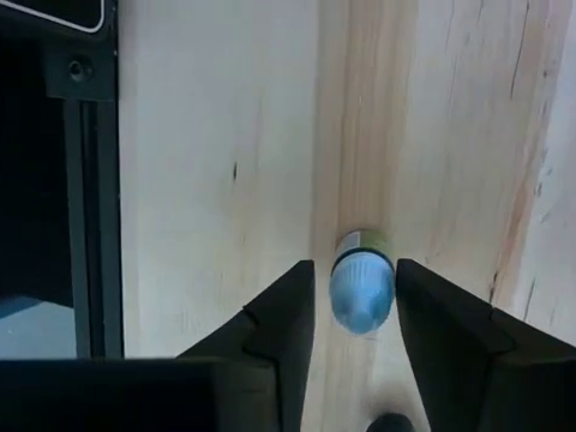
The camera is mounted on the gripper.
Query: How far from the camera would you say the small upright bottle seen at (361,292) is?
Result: Approx. 4 inches
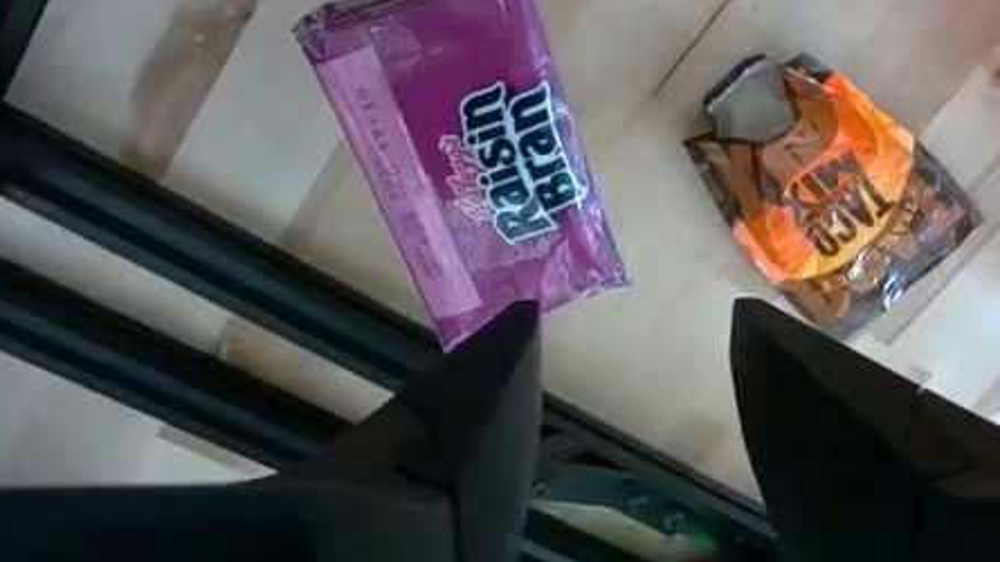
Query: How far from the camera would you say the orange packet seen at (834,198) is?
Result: Approx. 11 inches
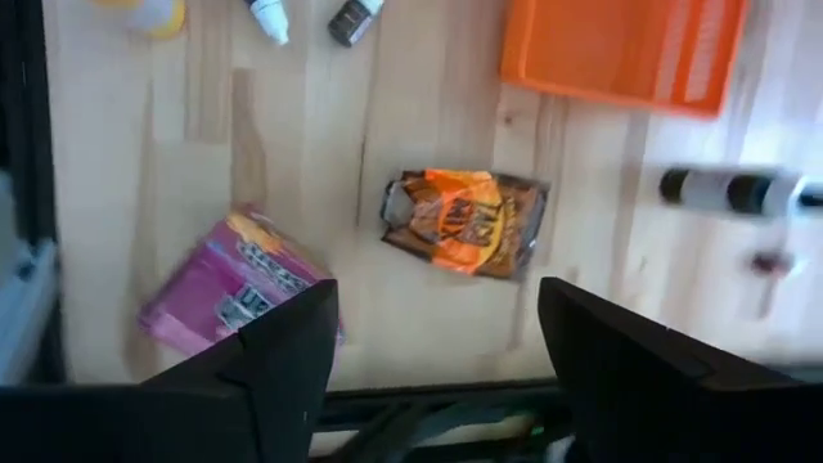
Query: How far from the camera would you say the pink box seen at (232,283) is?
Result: Approx. 6 inches
